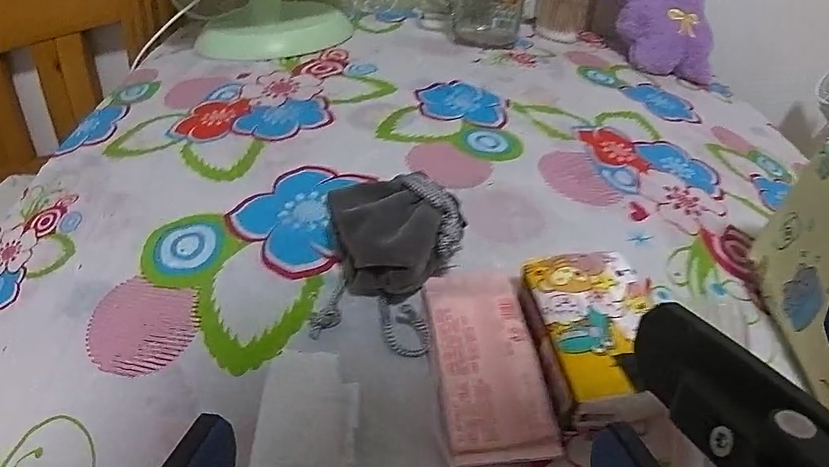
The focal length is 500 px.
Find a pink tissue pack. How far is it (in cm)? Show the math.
Position in the image: (491, 375)
Edges: (437, 378), (539, 360)
Apparent size = √((539 - 437)² + (378 - 360)²) = 104 px
Real size ≈ 4.0 cm
Distance from the camera = focal length · real size / apparent size = 500 · 4.0 / 104 = 19.2 cm
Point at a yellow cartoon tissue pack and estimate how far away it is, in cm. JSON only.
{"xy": [580, 327], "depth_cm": 18.2}
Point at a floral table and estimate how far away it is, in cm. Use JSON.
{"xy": [212, 254], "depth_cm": 23.2}
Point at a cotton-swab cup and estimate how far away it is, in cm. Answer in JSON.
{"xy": [560, 6], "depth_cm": 50.4}
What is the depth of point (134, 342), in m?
0.19
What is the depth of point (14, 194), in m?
0.39
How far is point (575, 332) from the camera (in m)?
0.18
